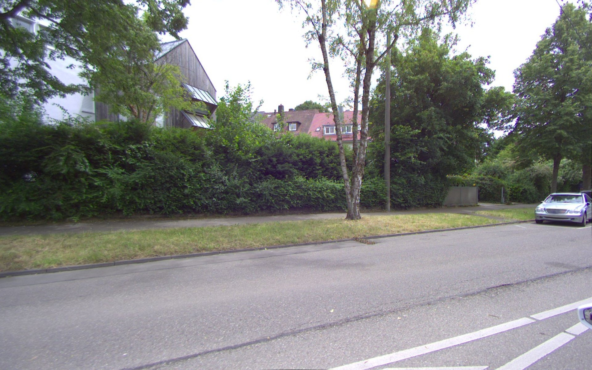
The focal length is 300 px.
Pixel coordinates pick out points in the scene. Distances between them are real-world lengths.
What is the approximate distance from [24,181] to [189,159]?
16.0ft

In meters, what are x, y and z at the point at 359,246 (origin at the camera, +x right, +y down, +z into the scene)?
(1.58, 1.48, 7.86)

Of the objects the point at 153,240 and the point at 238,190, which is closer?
the point at 153,240

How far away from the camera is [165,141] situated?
11.0m

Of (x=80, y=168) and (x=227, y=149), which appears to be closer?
(x=80, y=168)

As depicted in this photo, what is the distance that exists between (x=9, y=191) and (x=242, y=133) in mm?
7872

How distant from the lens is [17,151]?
28.7 ft

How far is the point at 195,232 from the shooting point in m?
8.09

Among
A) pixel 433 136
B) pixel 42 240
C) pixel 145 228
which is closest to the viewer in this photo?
pixel 42 240

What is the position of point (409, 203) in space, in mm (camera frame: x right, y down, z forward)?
(6439, 913, 17660)

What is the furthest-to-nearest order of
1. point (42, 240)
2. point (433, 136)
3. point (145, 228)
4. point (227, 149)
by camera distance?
1. point (433, 136)
2. point (227, 149)
3. point (145, 228)
4. point (42, 240)

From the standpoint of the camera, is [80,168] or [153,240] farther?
[80,168]

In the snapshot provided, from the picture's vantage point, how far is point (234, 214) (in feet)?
39.5

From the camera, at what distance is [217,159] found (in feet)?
39.0

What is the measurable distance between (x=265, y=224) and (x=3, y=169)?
7.90 m

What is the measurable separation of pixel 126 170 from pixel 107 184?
807mm

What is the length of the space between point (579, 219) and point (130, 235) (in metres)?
17.4

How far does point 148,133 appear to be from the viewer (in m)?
11.4

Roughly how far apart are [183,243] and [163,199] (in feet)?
13.6

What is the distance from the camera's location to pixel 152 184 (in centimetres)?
1022

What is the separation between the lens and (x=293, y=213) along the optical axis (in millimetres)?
13077

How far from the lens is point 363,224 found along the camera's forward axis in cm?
1024

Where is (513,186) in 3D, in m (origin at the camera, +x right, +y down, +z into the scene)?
(19.63, -0.05, 27.64)
